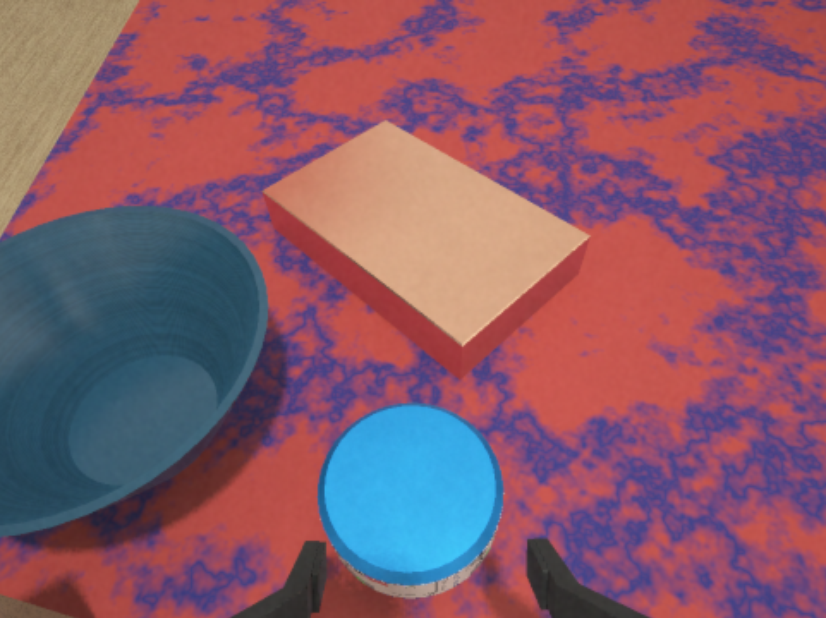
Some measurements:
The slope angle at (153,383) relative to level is 0°.
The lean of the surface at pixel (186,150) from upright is 90°.
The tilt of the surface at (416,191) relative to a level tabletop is 0°.
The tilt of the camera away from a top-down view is 39°.
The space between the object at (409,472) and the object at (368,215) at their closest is 3.6 cm.
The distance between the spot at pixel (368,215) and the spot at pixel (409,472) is 17.7 cm.
